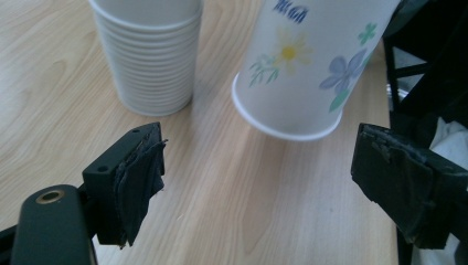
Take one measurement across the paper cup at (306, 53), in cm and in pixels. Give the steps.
Actual size ≈ 5.1 cm
Edge pixels: (255, 28), (356, 78)
Apparent size = √((356 − 255)² + (78 − 28)²) = 113 px
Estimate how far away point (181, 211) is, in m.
0.184
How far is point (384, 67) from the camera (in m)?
0.338
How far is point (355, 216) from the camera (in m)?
0.213
